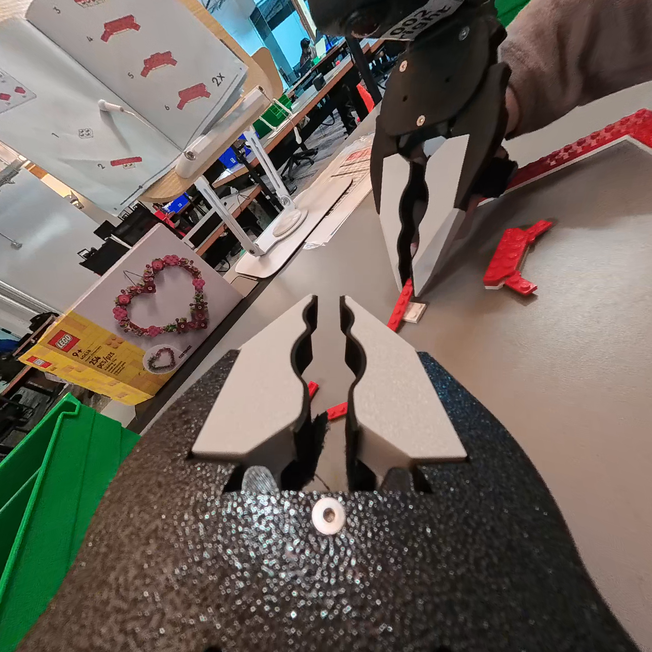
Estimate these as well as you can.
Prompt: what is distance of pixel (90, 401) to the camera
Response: Its depth is about 331.6 cm.

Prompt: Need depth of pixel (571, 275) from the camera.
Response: I'd estimate 16.0 cm.

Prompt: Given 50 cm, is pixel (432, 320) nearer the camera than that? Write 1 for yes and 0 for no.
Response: 1

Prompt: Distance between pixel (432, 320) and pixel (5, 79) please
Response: It comes to 43.0 cm.

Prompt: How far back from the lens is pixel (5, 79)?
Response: Close to 24.7 cm.

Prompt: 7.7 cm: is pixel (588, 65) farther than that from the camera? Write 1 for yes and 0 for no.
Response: 1

